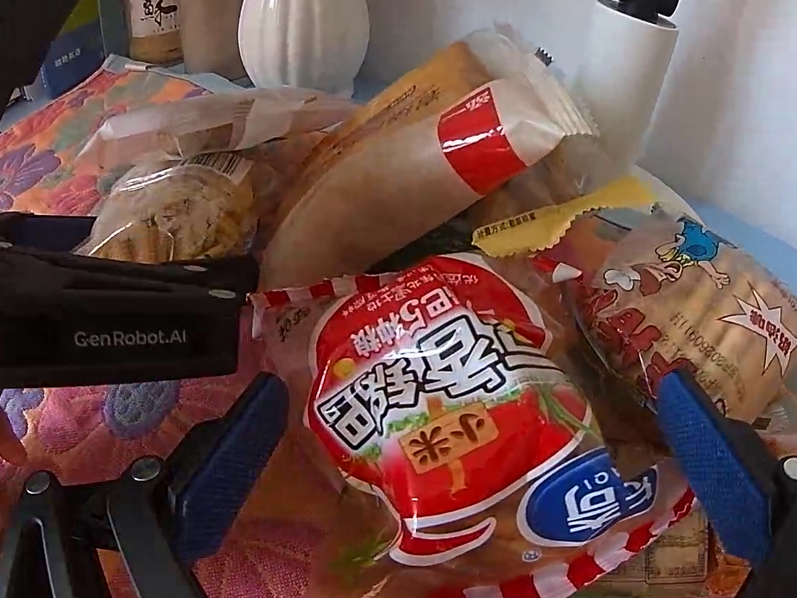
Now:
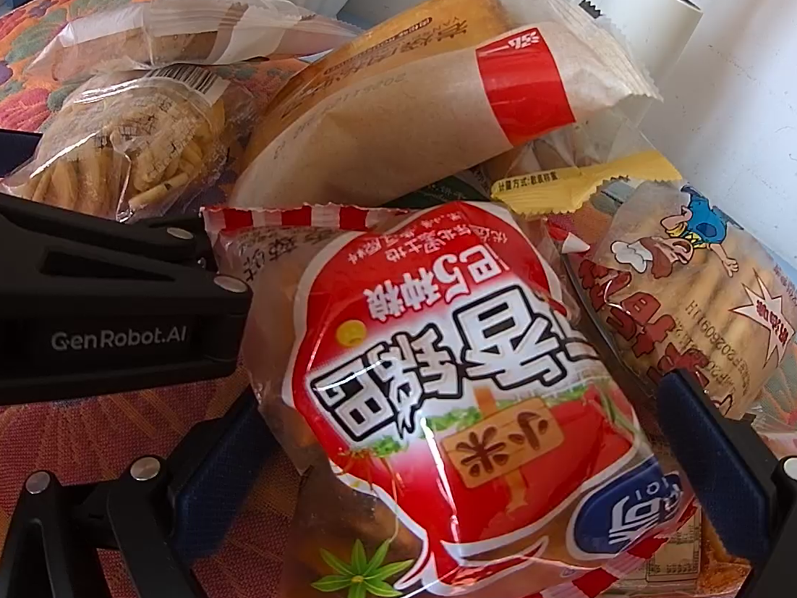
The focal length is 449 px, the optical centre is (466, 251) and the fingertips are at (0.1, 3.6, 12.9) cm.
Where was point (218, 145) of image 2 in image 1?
[248, 217]
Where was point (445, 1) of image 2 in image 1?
[429, 67]
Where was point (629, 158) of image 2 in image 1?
[603, 190]
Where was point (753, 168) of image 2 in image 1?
[768, 169]
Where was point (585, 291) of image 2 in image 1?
[580, 312]
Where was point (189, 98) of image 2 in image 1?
[218, 180]
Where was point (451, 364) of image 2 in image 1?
[413, 383]
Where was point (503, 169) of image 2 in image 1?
[484, 216]
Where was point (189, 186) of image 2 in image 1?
[226, 255]
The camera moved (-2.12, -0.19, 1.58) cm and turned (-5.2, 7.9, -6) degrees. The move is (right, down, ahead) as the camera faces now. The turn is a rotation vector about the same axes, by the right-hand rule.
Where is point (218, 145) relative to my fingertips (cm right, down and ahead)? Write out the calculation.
In image 1: (248, 217)
Lens distortion: too large to triangulate
Depth ≈ 12.6 cm
Right of the camera ≈ -8.0 cm
Down from the camera ≈ -3.4 cm
From the fingertips = (right, down, depth) - fingertips = (-8.0, -3.4, 12.6) - (0.1, 3.6, 12.9) = (-8.1, -7.0, -0.3) cm
Between the fingers? no
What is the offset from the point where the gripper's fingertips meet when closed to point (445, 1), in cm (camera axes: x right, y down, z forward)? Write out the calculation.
In image 1: (429, 67)
Lens distortion: significant, but it mostly cancels in the depth
Corrected for the turn = (429, 67) rotated by (5.2, -7.9, 6) degrees = (386, 7)
Parallax in x = 386 - 445 = -59 px
Pixels from centre = 386 - 466 = -80 px
Depth = (focal length * move right - pixels from centre * move ahead) / parallax = (449 * (-2.12) - (-80) * 1.58) / (-59) = (-951.88 - (-126.4)) / (-59) = -825.48 / (-59) = 14.0 cm
Right of the camera ≈ -0.7 cm
Down from the camera ≈ -8.8 cm
From the fingertips = (right, down, depth) - fingertips = (-0.7, -8.8, 14.0) - (0.1, 3.6, 12.9) = (-0.8, -12.4, 1.1) cm
Between the fingers? no
